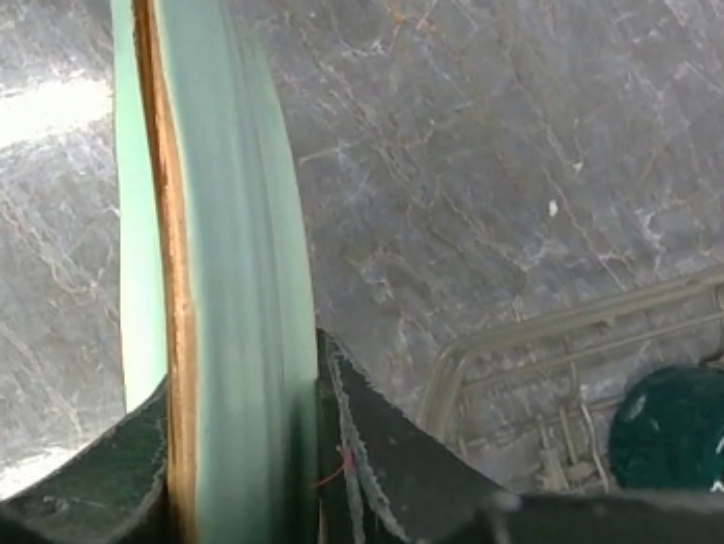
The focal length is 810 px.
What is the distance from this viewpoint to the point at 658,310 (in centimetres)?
46.5

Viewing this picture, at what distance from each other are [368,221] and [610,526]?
407mm

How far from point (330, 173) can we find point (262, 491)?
35.4cm

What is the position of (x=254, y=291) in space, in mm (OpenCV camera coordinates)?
(-13, 2, 95)

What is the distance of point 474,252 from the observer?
44.9 centimetres

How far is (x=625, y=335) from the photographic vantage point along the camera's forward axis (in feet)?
1.51

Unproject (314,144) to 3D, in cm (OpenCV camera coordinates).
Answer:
(-2.6, -6.9, 43.5)

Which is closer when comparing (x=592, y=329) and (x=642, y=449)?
(x=642, y=449)

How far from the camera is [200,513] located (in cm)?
7.7

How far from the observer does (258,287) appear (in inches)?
3.75

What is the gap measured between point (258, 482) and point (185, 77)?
0.05 metres

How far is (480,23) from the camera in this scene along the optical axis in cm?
45.0

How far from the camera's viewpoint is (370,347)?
0.44 m

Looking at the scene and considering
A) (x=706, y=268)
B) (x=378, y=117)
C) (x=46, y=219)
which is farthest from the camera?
(x=706, y=268)

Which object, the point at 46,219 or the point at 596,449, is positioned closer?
the point at 46,219

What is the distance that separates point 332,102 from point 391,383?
0.504ft

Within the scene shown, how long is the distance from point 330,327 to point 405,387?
52mm

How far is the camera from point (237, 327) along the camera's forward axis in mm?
90

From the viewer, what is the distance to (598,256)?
460mm

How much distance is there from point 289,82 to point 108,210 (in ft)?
0.39

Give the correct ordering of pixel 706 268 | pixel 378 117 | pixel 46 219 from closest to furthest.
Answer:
pixel 46 219 < pixel 378 117 < pixel 706 268

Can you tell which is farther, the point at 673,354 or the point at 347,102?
the point at 673,354

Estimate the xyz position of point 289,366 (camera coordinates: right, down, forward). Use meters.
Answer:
(-0.009, 0.012, 0.104)
